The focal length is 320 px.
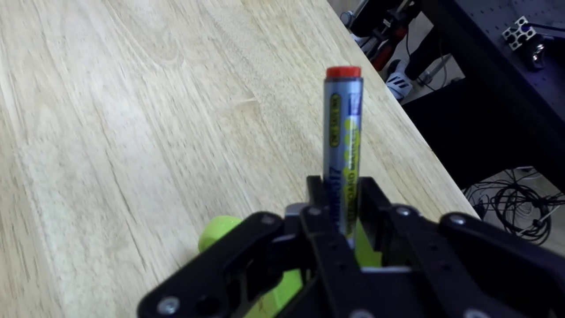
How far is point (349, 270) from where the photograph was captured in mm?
87

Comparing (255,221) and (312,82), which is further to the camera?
(312,82)

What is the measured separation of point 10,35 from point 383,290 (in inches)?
13.60

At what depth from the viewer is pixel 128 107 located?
280mm

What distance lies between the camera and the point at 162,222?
0.248 meters

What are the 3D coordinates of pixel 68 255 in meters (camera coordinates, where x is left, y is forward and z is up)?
(0.145, 0.217, -0.064)

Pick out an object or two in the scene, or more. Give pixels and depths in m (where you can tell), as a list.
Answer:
- mug (218, 230)
- marker (342, 137): 0.151 m

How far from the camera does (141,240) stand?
9.34 inches

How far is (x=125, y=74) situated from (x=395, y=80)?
1.365 metres

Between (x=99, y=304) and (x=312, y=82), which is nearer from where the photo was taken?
(x=99, y=304)

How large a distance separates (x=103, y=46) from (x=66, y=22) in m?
0.039

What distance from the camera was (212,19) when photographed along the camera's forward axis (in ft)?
1.200

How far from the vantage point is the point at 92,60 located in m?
0.288

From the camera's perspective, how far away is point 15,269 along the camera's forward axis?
0.204 metres

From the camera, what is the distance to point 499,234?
0.366 feet

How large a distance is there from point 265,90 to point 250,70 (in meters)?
0.029

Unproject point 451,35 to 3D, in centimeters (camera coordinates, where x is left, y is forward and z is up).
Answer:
(-23.0, 44.5, 17.2)

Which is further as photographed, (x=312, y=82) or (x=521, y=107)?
(x=521, y=107)
